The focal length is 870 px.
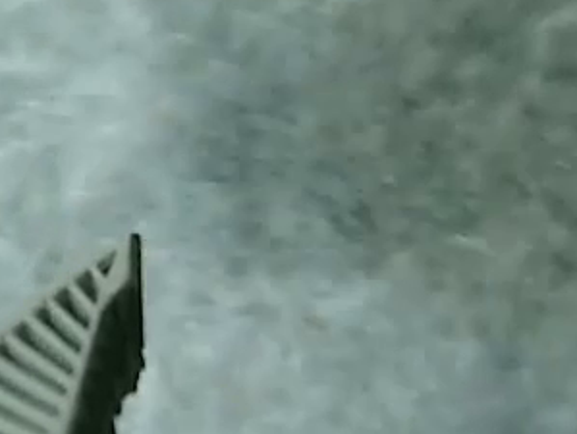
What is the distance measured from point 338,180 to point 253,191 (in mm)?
15

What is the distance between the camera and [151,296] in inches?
5.95

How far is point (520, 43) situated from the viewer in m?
0.145

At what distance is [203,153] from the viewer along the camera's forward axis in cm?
14.6

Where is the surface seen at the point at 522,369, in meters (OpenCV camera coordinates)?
(0.040, 0.026, 0.158)

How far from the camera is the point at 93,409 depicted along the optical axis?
9.7cm

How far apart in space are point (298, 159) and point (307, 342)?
0.032m

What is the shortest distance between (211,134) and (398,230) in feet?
0.118

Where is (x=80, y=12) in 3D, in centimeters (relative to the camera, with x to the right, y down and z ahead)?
(-3.5, -3.4, 14.0)

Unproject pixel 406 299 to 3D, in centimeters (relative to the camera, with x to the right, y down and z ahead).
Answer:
(2.0, 1.4, 15.4)

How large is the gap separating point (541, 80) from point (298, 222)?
4.7 centimetres

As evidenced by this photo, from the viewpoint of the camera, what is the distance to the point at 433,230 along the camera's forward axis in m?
0.151

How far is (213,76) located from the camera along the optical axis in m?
0.144

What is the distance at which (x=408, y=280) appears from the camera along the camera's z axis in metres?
0.153

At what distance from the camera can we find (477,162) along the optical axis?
14.9 cm

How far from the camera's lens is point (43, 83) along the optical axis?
0.143m

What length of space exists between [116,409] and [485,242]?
7.3cm

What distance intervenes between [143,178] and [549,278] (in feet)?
0.234
